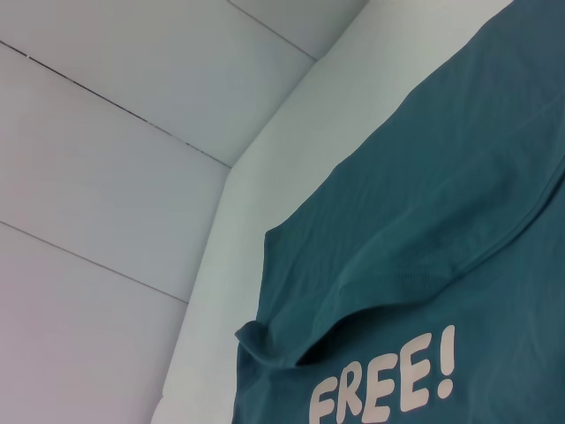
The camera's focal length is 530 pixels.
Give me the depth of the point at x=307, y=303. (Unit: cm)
approximately 59.8cm
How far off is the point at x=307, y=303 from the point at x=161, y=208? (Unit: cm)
approximately 65.1cm
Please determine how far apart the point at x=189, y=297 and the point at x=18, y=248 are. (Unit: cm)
approximately 32.9cm
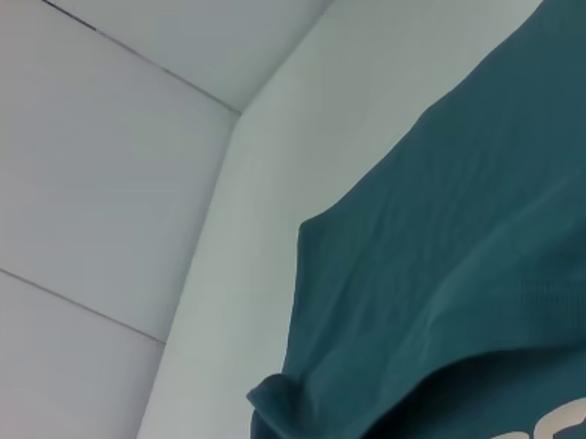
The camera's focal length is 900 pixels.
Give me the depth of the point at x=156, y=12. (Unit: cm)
approximately 118.9cm
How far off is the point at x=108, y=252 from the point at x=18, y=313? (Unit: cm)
approximately 13.6cm
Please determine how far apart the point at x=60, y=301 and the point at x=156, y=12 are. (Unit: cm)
approximately 39.6cm
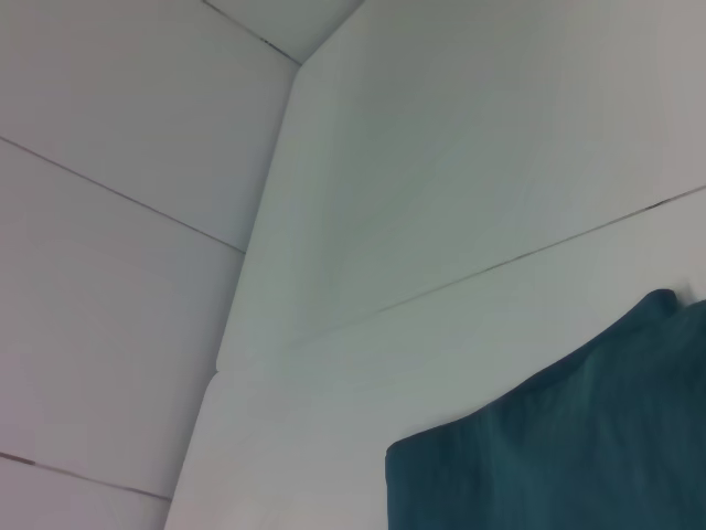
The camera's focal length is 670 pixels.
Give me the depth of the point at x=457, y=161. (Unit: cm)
approximately 64.7cm
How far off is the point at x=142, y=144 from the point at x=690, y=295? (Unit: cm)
approximately 83.1cm
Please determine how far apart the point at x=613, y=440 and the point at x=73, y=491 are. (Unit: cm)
approximately 70.5cm
